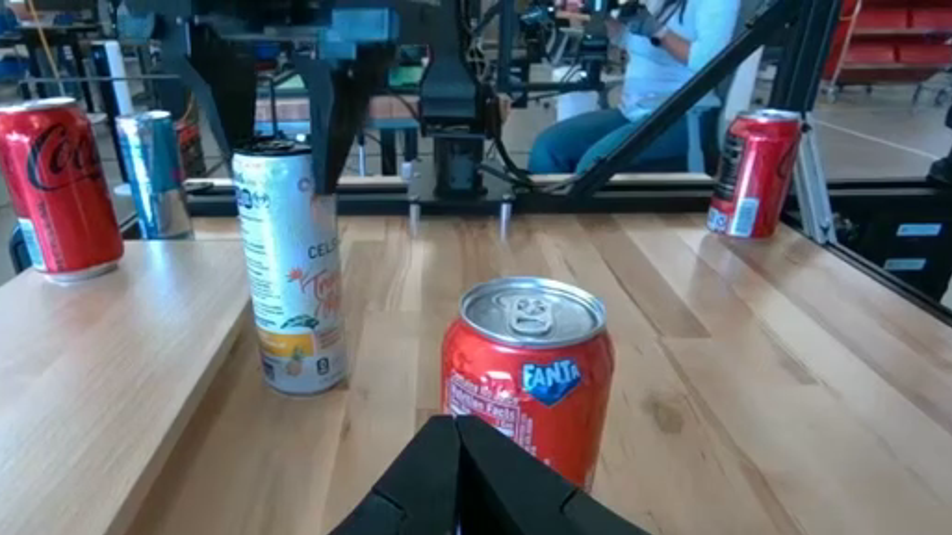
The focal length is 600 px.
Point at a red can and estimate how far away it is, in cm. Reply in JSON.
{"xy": [41, 136], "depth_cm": 40.7}
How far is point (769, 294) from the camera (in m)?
0.515
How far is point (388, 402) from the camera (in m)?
0.387
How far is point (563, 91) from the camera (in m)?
1.898
